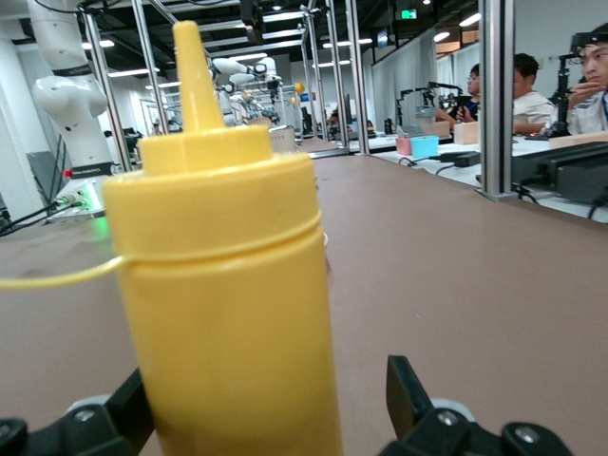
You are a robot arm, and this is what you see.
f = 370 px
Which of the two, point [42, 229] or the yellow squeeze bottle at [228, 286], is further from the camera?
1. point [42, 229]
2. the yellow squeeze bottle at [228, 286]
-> 1. point [42, 229]
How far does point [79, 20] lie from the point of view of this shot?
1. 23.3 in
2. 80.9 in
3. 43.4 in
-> 3. 43.4 in
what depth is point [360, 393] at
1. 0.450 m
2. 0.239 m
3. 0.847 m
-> 2. 0.239 m
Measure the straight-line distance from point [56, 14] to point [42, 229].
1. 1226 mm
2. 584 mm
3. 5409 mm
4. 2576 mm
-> 2. 584 mm
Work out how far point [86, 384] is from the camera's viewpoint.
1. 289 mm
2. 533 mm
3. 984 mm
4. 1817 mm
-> 1. 289 mm
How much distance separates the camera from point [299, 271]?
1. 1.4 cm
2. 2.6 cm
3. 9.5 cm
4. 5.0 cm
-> 3. 9.5 cm
